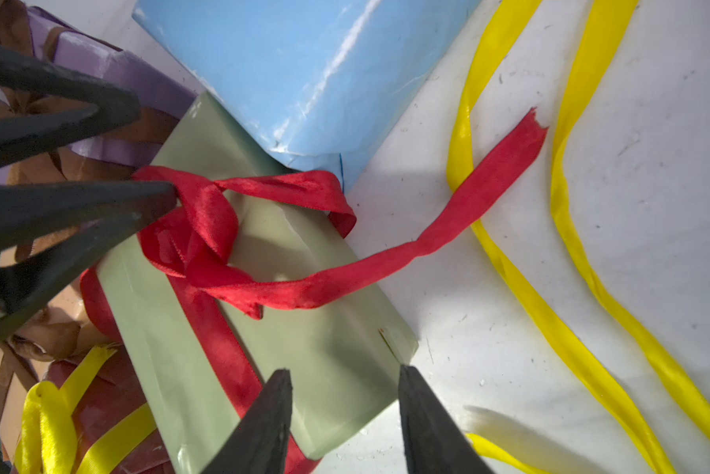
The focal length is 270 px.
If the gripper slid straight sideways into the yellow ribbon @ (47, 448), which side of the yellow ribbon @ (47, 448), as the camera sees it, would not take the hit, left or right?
Left
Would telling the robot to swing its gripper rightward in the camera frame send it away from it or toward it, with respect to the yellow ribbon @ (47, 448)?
Away from it
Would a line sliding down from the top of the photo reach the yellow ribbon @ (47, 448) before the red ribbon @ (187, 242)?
No
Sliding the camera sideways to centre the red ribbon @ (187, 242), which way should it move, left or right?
Left
